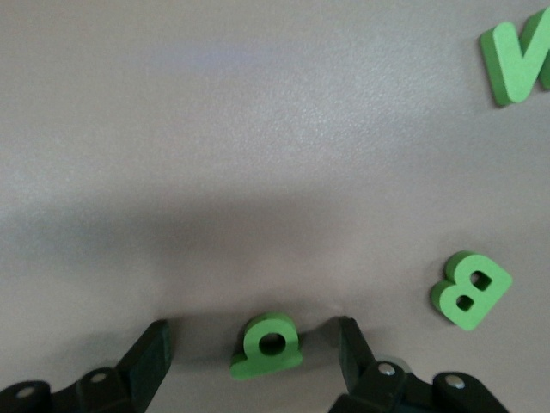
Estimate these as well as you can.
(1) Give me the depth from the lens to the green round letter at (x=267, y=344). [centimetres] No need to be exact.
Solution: I'd estimate 15 cm.
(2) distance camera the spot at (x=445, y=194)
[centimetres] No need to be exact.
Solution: 14 cm, roughly.
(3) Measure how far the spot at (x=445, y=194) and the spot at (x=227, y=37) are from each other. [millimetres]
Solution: About 112 mm.
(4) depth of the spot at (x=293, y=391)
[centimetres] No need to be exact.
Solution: Maybe 15 cm.
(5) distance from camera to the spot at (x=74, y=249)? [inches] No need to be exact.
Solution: 6 in, roughly.
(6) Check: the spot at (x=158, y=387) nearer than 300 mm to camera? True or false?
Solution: true
